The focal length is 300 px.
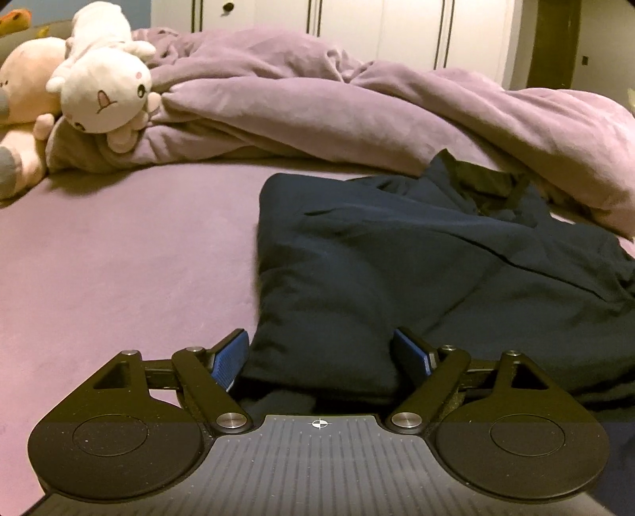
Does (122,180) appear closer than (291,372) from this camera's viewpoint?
No

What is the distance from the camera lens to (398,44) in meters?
1.372

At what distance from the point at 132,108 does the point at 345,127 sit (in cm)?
32.4

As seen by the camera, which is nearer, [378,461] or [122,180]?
[378,461]

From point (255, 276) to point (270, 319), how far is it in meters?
0.095

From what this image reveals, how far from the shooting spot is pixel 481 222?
19.6cm

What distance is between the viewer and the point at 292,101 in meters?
0.366

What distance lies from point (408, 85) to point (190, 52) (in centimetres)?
64.7

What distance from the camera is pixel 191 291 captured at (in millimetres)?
224

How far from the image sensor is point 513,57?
4.041ft

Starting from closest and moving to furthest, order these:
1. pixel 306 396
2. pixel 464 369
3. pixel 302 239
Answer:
1. pixel 464 369
2. pixel 306 396
3. pixel 302 239

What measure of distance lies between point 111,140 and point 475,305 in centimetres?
53.4

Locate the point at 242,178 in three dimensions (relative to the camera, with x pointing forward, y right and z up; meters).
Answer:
(0.380, -0.103, 0.115)

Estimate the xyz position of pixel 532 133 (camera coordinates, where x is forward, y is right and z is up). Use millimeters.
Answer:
(325, 317, 193)

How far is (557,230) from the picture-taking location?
28.4cm

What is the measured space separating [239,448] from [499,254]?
201 millimetres

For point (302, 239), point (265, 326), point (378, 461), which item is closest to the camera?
point (378, 461)

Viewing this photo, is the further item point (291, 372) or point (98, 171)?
point (98, 171)

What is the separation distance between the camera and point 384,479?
44 mm

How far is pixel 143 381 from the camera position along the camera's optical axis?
0.071 meters

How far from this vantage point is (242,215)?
31.1cm

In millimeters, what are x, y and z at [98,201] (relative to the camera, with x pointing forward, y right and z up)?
(337, -317, 89)

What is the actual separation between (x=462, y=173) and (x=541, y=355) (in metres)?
0.292
